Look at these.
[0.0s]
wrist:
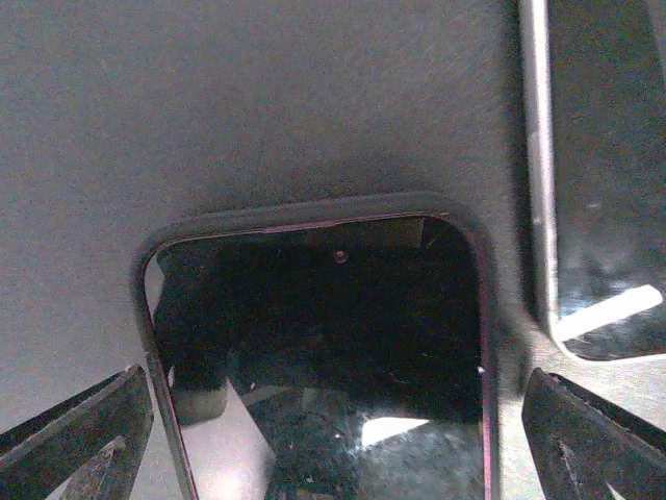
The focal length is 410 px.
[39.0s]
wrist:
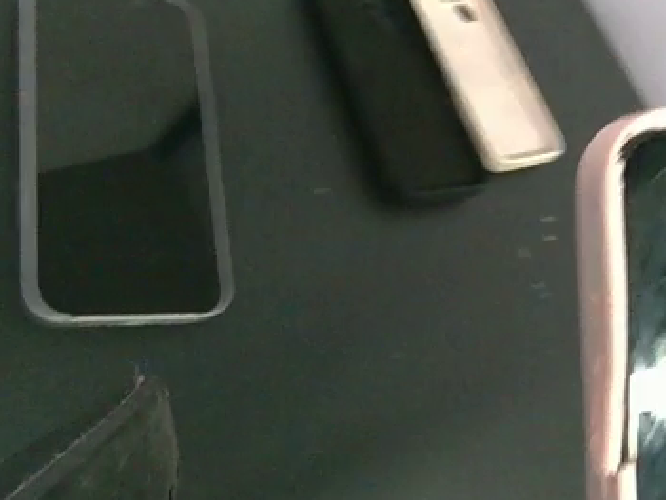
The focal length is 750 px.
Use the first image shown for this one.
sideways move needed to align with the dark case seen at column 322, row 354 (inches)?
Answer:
0.1 in to the left
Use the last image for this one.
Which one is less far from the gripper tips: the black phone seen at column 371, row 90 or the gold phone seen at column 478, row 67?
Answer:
the black phone
